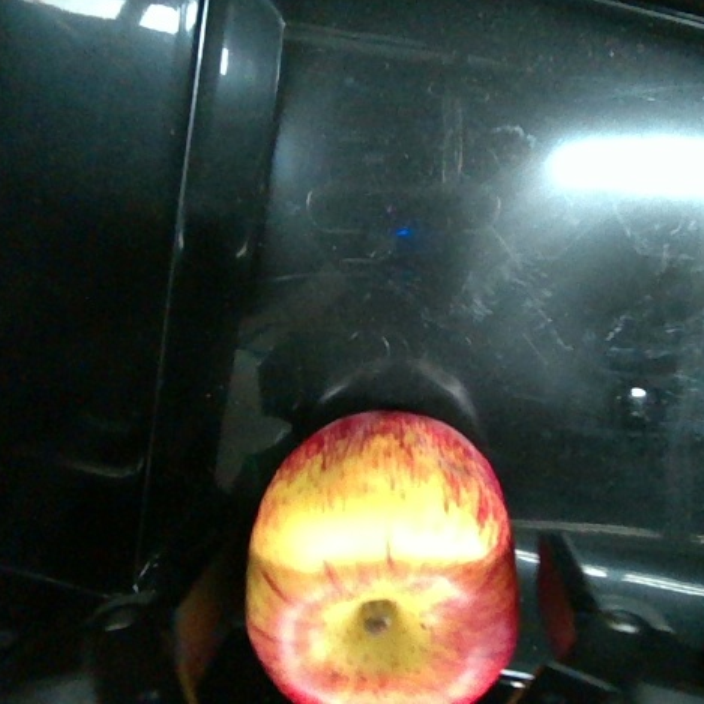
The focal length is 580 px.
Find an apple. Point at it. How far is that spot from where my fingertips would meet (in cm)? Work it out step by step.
Where the fingertips would meet: pixel (388, 570), depth ≈ 16.4 cm
Apple: pixel (382, 569), depth ≈ 12.4 cm
Forward = object depth - fingertip depth = 12.4 - 16.4 = -4.0 cm
Right of the fingertips ≈ 0.1 cm
Down from the fingertips ≈ -1.5 cm
Distance = √(forward² + right² + down²) = √((-4.0)² + 0.1² + (-1.5)²) = 4.3 cm
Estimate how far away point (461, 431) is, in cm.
18.6
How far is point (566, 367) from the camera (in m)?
0.181
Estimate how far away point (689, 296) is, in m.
0.176
